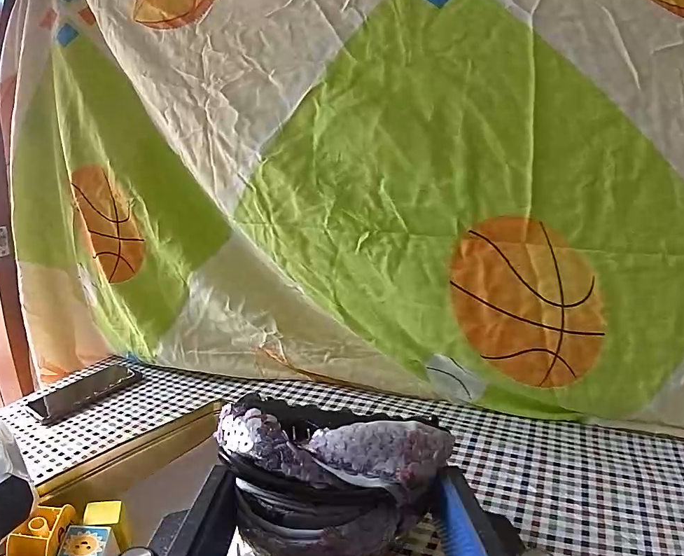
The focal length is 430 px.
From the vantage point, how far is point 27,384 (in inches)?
24.66

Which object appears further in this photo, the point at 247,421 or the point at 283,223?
the point at 283,223

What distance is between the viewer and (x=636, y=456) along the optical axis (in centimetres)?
32.0

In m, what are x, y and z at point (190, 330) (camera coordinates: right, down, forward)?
(-0.187, 0.060, 0.508)

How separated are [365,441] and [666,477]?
360 mm

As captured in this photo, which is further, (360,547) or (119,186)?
(119,186)

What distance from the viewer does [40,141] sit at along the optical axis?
52.7 centimetres

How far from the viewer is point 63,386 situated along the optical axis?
19.23 inches

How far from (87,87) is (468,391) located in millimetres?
625

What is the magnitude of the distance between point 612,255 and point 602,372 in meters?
0.111

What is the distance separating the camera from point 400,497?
9.4 cm

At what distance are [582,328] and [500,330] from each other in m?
0.078

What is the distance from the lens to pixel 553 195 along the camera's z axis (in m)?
0.341

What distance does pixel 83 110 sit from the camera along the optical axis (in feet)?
1.608

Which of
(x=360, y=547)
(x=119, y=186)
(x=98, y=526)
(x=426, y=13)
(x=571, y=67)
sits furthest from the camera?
(x=119, y=186)

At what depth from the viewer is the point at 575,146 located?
32.7cm

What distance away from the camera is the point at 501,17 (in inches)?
12.86

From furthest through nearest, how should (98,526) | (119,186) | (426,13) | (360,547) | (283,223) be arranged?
(119,186), (283,223), (426,13), (98,526), (360,547)

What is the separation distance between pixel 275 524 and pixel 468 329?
32.5 cm

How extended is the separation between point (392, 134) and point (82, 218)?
1.364ft

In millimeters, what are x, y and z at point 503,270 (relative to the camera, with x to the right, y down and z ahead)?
(143, -10, 368)

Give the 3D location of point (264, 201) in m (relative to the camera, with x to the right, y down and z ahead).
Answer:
(-0.079, -0.081, 0.437)

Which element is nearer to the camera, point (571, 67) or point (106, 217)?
point (571, 67)
